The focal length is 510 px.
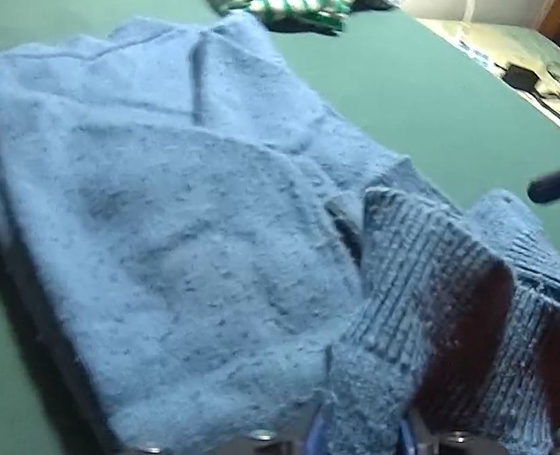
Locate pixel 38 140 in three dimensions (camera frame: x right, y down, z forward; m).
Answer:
(-0.133, -0.050, 0.254)

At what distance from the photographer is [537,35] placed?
4.078 feet

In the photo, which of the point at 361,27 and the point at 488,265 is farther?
the point at 361,27

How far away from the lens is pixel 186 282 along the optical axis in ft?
0.703

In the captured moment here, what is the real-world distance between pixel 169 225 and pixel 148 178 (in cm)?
3.0

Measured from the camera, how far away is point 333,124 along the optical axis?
0.323m

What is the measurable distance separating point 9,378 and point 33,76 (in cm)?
22.9

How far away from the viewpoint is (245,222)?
0.244 metres

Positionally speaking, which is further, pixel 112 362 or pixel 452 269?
pixel 112 362

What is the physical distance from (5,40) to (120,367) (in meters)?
0.356

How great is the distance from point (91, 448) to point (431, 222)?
0.152 meters

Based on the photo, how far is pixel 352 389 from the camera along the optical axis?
0.134m

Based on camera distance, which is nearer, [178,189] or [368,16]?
[178,189]

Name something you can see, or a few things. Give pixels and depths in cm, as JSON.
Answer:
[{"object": "blue sweater", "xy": [162, 219], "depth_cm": 23.1}]

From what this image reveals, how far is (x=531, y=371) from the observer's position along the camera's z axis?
15.3 centimetres

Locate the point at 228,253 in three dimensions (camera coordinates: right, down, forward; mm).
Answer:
(-23, 11, 229)

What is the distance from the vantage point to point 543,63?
3.469 feet

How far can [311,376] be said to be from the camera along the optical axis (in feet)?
0.648
